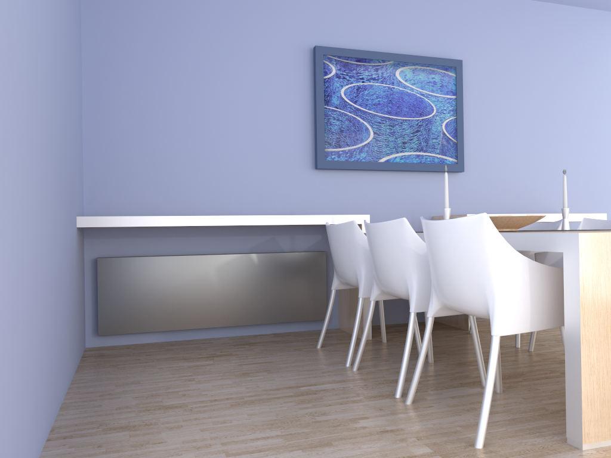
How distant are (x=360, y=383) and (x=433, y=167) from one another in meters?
2.17

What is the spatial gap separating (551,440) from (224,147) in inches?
107

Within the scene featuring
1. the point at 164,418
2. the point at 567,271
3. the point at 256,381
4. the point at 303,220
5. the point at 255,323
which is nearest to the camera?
the point at 567,271

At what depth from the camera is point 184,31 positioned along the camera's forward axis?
12.0ft

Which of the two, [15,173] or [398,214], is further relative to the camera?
[398,214]

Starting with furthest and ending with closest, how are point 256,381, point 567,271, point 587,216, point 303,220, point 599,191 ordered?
point 599,191, point 587,216, point 303,220, point 256,381, point 567,271

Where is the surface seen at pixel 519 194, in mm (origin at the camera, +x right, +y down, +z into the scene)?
(1821, -297, 4504)

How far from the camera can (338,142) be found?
154 inches

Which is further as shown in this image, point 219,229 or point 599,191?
point 599,191

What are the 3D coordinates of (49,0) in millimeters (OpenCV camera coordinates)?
(-1024, -912, 2115)

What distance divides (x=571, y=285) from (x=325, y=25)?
2887mm

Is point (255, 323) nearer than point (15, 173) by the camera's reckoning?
No

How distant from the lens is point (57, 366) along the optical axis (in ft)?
7.21

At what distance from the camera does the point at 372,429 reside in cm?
196

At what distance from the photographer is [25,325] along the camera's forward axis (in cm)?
158

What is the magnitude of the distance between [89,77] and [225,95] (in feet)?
2.92

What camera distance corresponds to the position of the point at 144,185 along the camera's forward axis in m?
3.56

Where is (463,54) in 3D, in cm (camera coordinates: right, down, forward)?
(130, -143, 435)

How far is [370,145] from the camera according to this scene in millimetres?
4006

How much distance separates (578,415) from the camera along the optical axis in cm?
176

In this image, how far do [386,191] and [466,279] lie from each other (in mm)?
2237

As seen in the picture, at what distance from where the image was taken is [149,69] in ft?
11.7

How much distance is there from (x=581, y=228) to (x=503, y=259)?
1.73 m
